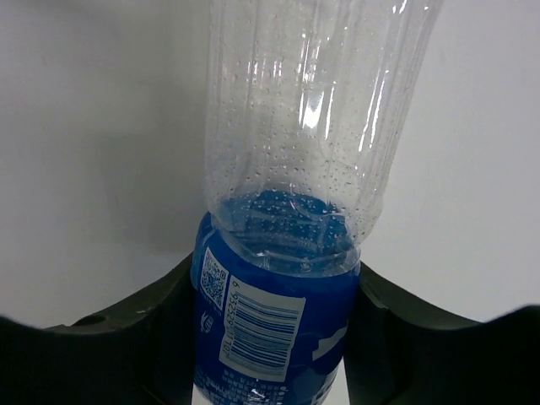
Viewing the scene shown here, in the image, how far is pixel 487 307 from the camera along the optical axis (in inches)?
8.58

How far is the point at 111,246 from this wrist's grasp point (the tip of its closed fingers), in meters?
0.074

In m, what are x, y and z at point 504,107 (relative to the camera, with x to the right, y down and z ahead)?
(0.122, -0.051, 0.173)

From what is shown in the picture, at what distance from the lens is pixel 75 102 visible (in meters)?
0.132

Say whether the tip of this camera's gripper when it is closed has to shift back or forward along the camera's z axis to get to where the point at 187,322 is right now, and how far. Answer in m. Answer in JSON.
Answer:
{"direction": "back", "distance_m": 0.041}

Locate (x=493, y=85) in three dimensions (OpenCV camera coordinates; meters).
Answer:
(0.112, -0.061, 0.168)

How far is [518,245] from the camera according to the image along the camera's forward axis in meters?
0.207

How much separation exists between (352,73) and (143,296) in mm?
118

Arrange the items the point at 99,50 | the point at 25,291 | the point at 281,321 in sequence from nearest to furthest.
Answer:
the point at 281,321, the point at 99,50, the point at 25,291

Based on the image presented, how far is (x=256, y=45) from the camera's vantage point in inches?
5.20

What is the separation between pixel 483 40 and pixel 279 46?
0.343ft

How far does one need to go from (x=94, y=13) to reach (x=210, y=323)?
4.78 inches

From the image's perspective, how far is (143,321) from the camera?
7.4 cm

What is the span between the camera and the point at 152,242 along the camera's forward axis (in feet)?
0.514

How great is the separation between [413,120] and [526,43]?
0.069 metres

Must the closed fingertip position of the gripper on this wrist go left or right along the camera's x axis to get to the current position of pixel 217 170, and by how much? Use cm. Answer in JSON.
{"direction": "left", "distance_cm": 2.3}

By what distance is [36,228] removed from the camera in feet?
0.473

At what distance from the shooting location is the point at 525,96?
17.4 cm

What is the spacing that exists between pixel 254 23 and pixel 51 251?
132 millimetres

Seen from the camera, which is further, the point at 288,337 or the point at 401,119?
the point at 401,119

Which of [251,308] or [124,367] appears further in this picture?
[251,308]

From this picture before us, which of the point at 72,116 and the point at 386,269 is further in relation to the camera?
the point at 386,269

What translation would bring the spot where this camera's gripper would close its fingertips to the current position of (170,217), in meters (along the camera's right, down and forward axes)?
(-0.047, -0.017, 0.006)

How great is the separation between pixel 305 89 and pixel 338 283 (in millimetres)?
82

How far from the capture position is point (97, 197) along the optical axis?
145 millimetres

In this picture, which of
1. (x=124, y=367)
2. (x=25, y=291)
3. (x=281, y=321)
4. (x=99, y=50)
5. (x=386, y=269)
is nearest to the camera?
(x=124, y=367)

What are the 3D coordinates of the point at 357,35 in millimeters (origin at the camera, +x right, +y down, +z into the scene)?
(35, -71, 138)
